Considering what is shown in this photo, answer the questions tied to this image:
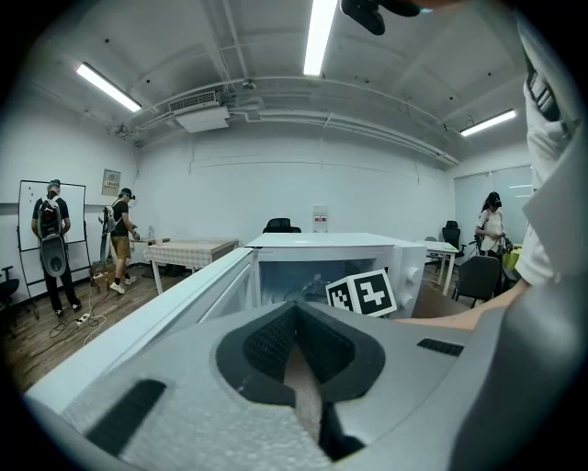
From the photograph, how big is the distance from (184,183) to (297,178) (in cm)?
223.1

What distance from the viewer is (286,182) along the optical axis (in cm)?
235.5

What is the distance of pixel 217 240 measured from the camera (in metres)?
2.231

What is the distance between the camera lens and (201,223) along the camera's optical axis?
2.324m

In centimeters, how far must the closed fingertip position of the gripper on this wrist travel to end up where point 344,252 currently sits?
21.5

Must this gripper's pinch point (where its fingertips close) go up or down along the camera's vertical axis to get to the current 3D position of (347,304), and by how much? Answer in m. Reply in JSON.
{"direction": "down", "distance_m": 0.049}

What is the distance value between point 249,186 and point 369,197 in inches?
89.00

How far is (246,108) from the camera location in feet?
5.456

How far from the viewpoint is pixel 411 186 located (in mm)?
2489

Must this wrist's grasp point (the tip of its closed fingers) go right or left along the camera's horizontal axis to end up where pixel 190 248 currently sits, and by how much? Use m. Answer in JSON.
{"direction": "left", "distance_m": 1.208}

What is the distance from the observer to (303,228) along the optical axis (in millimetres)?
2431

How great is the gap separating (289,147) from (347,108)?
1401 mm

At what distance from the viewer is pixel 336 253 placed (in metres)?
0.296

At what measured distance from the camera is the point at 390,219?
2.512 metres

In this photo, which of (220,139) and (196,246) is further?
(220,139)

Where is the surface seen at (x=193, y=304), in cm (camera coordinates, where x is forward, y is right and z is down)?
(8.8, -7.9, 5.6)

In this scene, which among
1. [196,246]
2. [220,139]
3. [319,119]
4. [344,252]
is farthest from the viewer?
[220,139]

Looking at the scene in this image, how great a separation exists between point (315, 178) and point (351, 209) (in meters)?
0.873

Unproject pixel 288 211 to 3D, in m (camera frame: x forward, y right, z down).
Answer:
(2.394, -0.091, -0.382)

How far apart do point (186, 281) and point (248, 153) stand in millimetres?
2741

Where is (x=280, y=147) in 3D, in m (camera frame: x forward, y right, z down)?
(2.300, -0.246, -1.561)

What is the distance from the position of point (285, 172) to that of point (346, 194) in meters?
1.188

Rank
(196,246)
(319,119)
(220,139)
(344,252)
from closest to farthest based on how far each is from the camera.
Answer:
(344,252) → (196,246) → (319,119) → (220,139)

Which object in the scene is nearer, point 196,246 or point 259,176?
point 196,246

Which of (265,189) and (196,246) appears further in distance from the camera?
(265,189)

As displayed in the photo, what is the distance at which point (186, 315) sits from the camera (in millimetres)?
79

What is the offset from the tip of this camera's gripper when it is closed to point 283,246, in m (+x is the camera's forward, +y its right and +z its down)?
(0.186, -0.031, -0.025)
